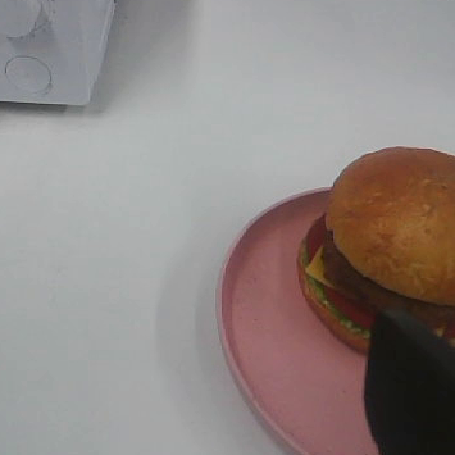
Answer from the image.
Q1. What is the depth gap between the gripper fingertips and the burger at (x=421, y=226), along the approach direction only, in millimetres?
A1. approximately 194 mm

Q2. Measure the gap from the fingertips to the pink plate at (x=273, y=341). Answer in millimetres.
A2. approximately 271 mm

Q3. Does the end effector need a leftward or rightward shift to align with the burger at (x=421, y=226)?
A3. right

